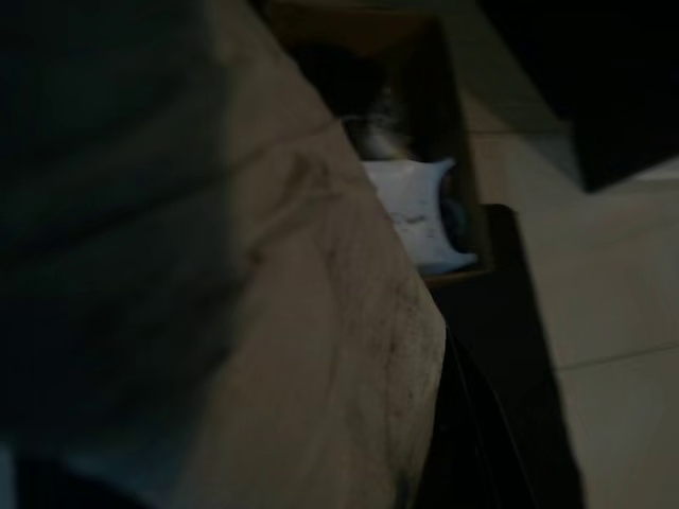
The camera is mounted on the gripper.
how far is it the surface at column 280, row 456 to the surface at column 619, row 171
Give it in cm. Digits only.
96.0
camera to the surface at column 403, row 453 distance pls
Give it in cm. Digits only.
7.1
Depth reading at the surface at column 380, row 367? Give it in cm. Digits only.
7.0
Depth of the surface at column 398, row 392 from the viewer? Give it in cm. Digits only.
7.1
The surface at column 619, row 171 is how far from the camera? Give it in cm. Digits only.
83.4
camera to the surface at column 243, row 384 distance pls
Give it in cm. Digits only.
6.3
Tell me how far into the scene the surface at column 594, row 172 sits, measured from the camera. Give it in cm. Digits only.
88.0
Tell me the distance from the camera to the surface at column 280, row 456. Give it in cm. Digits only.
6.6
